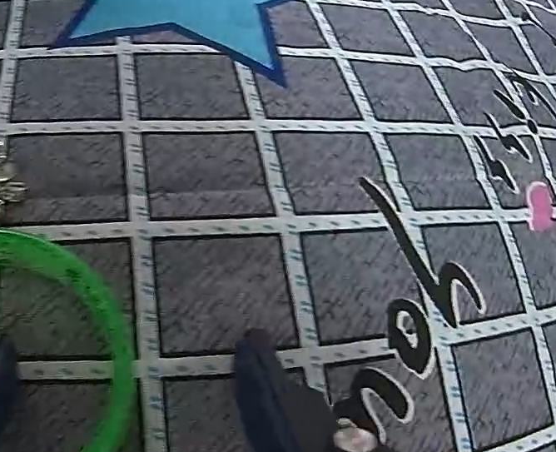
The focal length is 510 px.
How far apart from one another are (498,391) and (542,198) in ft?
0.281

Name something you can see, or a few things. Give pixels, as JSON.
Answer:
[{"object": "green bangle", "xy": [58, 271]}]

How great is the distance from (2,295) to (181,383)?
5.2 centimetres

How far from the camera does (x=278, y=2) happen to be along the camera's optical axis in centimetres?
21.2

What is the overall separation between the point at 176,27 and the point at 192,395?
13.8cm

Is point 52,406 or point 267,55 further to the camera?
point 267,55

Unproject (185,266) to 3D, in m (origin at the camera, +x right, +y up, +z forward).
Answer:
(-0.025, -0.011, 0.138)

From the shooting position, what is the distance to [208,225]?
146 mm

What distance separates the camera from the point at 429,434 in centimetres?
13.2

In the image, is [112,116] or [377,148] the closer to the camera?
[112,116]

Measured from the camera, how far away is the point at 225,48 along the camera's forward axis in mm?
187

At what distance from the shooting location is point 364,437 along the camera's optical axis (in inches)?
3.26

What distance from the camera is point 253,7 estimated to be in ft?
0.674

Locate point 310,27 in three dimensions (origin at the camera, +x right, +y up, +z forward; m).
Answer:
(0.017, 0.083, 0.207)

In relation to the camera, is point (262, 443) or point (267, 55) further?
point (267, 55)

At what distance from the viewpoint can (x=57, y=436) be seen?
107mm

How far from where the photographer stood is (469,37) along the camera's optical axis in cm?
23.7

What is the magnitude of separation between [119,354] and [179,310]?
0.022 metres
